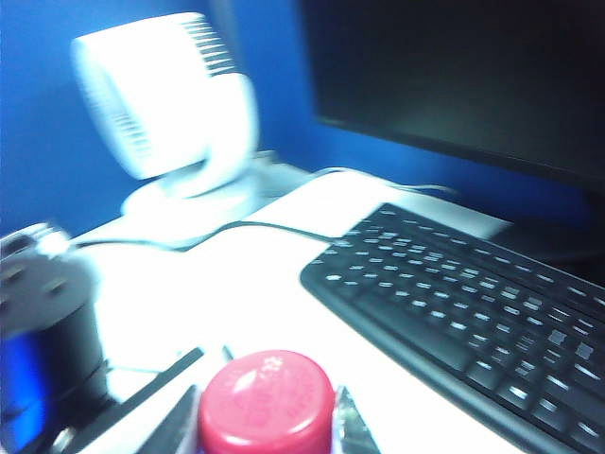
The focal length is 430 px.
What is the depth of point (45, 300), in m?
0.187
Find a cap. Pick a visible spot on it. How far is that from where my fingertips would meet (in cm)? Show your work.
Where the fingertips would meet: at (267, 393), depth ≈ 9.6 cm
Cap: at (266, 403), depth ≈ 8.9 cm
Forward = object depth - fingertip depth = 8.9 - 9.6 = -0.7 cm
Right of the fingertips ≈ 0.0 cm
Down from the fingertips ≈ -0.1 cm
Distance = √(forward² + right² + down²) = √((-0.7)² + 0.0² + (-0.1)²) = 0.7 cm
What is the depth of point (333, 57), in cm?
41.3
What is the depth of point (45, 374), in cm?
18.6
